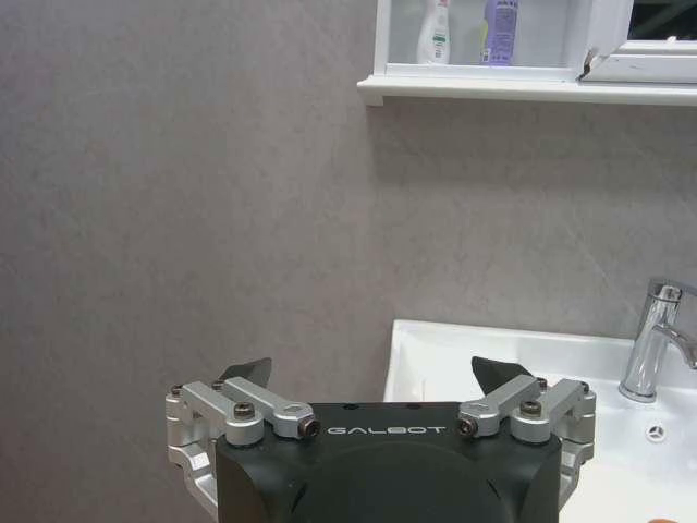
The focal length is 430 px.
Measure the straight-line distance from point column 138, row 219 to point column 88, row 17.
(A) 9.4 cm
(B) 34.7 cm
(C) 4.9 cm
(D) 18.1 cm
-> (B)
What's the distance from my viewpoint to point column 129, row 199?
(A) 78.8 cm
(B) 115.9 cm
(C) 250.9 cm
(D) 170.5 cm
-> (A)
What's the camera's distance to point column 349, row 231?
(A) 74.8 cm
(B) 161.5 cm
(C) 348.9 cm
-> (A)
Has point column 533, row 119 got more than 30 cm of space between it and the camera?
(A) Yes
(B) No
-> (A)
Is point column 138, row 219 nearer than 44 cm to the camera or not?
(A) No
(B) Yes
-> (A)
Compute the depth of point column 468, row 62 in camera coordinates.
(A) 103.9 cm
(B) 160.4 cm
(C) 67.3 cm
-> (C)
